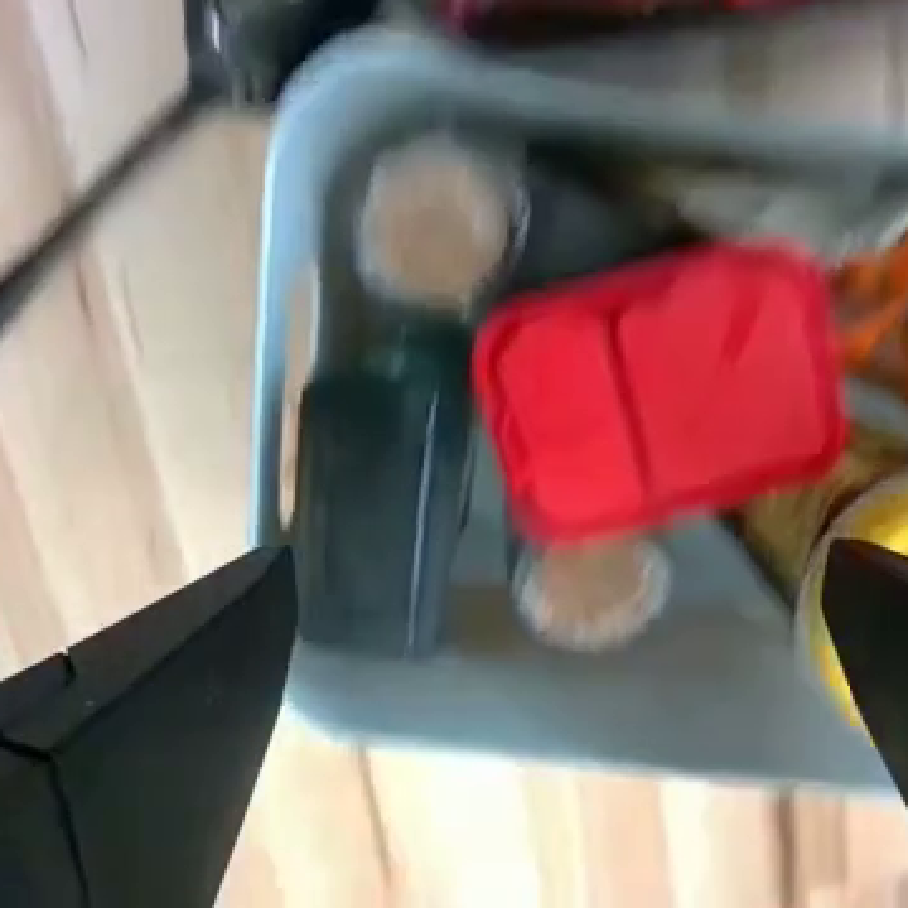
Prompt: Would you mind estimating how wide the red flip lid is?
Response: 6.4 centimetres.

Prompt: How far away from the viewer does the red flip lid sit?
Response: 14.9 centimetres.

